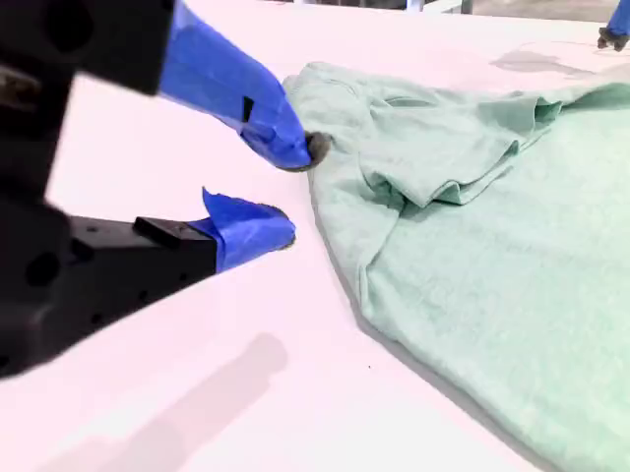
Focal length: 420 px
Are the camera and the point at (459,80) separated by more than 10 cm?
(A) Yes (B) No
A
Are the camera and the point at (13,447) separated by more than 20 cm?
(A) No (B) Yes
A
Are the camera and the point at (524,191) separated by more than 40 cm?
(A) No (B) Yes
A
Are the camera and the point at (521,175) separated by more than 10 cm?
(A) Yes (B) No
A
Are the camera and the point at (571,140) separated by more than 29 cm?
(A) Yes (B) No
B
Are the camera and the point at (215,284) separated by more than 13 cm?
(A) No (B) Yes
B
